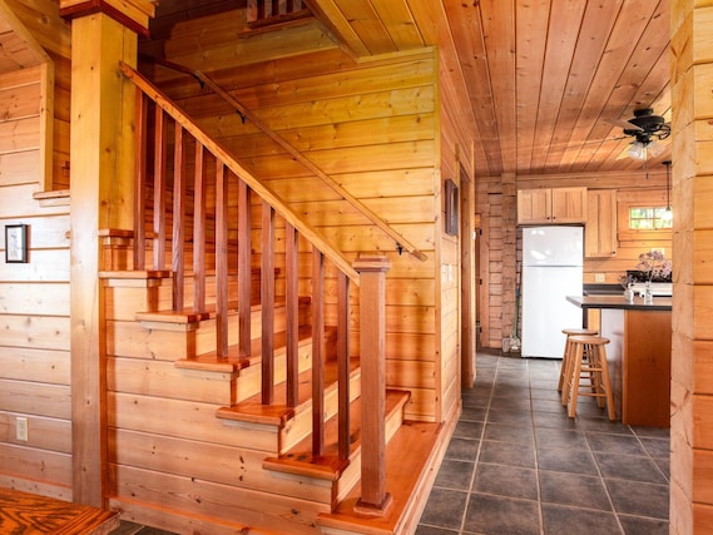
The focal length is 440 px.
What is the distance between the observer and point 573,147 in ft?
16.3

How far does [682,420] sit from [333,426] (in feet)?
4.68

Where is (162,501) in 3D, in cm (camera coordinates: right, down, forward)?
(-91, 110, 209)

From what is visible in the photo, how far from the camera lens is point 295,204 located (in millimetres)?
3049

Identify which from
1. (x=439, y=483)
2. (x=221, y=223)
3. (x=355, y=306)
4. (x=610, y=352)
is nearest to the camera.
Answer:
(x=221, y=223)

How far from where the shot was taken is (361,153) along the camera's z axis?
9.41 ft

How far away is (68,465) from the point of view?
2306mm

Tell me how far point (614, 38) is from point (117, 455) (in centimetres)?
357

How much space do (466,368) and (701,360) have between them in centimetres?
330

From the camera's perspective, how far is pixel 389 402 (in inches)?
101

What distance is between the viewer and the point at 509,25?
8.16ft

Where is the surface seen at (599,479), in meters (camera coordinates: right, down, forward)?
(1.43, 1.25, 2.53)

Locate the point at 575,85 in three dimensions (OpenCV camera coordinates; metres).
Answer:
(1.67, -1.38, 3.26)

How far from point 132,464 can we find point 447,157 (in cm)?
269

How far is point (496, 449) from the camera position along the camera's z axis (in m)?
2.97

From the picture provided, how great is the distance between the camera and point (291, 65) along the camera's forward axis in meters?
3.03

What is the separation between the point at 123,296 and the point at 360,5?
1888 millimetres

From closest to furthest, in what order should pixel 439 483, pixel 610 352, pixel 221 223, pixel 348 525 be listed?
1. pixel 348 525
2. pixel 221 223
3. pixel 439 483
4. pixel 610 352

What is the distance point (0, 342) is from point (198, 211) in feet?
4.76

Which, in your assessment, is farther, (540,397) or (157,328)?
(540,397)

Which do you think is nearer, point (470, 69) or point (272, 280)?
point (272, 280)

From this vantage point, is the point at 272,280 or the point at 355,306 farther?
the point at 355,306

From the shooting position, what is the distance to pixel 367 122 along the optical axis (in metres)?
2.85
